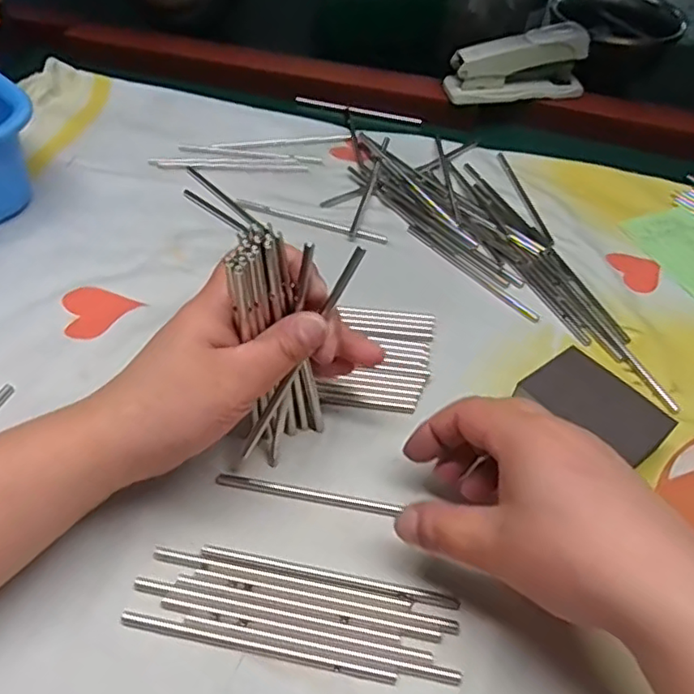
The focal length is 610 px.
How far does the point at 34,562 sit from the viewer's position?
0.27m

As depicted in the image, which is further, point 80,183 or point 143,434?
point 80,183

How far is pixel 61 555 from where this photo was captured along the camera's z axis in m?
0.28

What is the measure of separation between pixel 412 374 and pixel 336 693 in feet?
0.56

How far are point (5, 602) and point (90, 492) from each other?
0.202ft

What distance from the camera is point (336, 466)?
0.33 metres

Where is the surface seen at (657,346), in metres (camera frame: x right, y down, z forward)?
(0.197, 0.000, 0.389)

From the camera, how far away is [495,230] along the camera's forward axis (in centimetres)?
45.9

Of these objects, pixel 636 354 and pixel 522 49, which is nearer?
pixel 636 354

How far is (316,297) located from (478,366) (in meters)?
0.14

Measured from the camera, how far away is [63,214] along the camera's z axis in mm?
445

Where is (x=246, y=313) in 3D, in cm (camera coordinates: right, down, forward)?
(-4.3, -1.5, 26.5)

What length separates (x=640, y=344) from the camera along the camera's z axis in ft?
1.28

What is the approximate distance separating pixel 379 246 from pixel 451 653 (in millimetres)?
273

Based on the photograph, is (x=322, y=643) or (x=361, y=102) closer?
(x=322, y=643)

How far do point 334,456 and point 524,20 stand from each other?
463 millimetres

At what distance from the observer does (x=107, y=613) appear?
267mm

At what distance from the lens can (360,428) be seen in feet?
1.13

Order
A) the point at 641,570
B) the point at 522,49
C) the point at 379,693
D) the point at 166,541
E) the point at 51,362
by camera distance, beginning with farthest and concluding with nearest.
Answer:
the point at 522,49 > the point at 51,362 > the point at 166,541 > the point at 379,693 > the point at 641,570

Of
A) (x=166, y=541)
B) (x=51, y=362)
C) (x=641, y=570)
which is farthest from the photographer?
(x=51, y=362)

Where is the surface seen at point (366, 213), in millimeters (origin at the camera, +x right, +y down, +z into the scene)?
(14, -101, 463)

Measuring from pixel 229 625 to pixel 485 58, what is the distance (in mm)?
474

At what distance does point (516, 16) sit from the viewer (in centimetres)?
56.2
